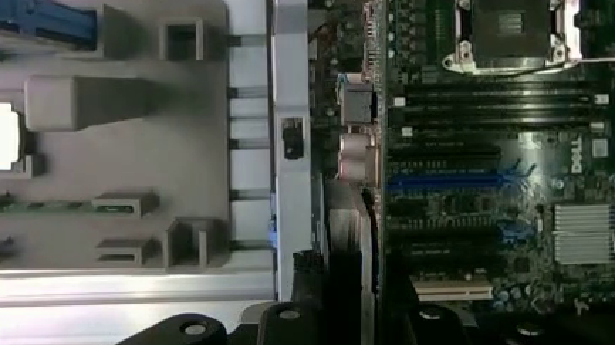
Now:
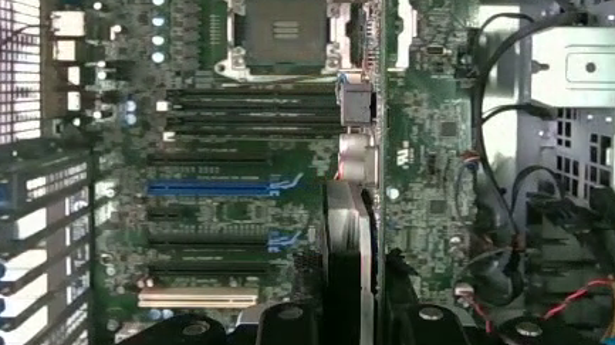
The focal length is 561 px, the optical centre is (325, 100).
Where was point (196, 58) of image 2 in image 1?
[424, 54]
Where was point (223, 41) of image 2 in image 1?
[449, 36]
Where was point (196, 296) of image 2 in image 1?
[427, 289]
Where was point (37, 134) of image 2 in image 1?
hidden
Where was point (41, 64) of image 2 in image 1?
hidden
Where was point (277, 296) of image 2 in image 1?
[506, 286]
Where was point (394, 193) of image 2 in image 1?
out of view
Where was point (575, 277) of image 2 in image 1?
out of view
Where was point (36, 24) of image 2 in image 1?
hidden
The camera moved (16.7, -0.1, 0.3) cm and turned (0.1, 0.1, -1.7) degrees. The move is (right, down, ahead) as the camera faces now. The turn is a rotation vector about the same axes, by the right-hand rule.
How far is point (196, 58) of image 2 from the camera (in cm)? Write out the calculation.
Same point in image 1: (424, 54)
Lens distortion: small
Corrected for the turn = (424, 54) rotated by (-0.1, -0.1, 1.7) degrees = (424, 58)
Parallax in x = 424 - 196 = 228 px
Pixels from centre = 424 - 325 = 99 px
Depth = (focal length * move right - pixels from centre * move ahead) / parallax = (561 * 16.7 - 99 * 0.3) / 228 = (9368.7 - 29.7) / 228 = 9339 / 228 = 41.0 cm
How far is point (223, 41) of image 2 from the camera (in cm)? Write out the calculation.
Same point in image 1: (449, 36)
Lens distortion: small
Corrected for the turn = (449, 36) rotated by (-0.1, -0.1, 1.7) degrees = (450, 41)
Parallax in x = 450 - 223 = 227 px
Pixels from centre = 450 - 325 = 125 px
Depth = (focal length * move right - pixels from centre * move ahead) / parallax = (561 * 16.7 - 125 * 0.3) / 227 = (9368.7 - 37.5) / 227 = 9331.2 / 227 = 41.1 cm
